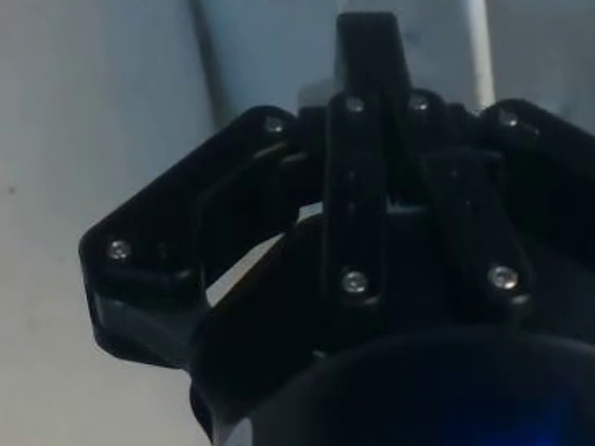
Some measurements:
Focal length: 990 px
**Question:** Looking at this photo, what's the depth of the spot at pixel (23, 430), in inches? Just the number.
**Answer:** 24.0

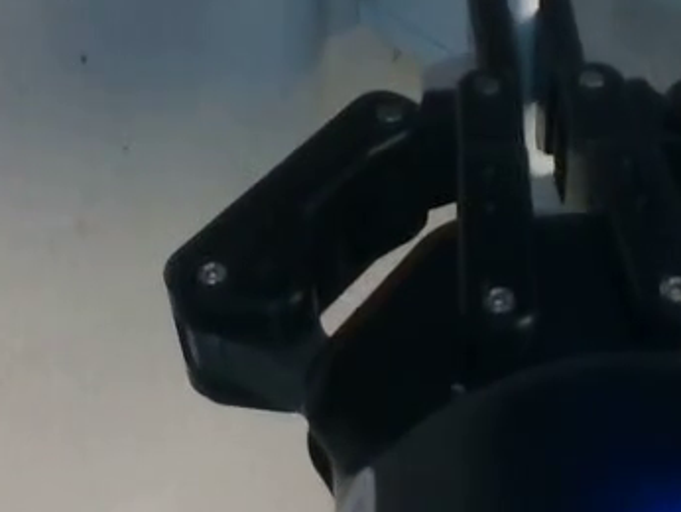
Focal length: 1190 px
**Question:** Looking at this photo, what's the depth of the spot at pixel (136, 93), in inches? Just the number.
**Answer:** 22.0

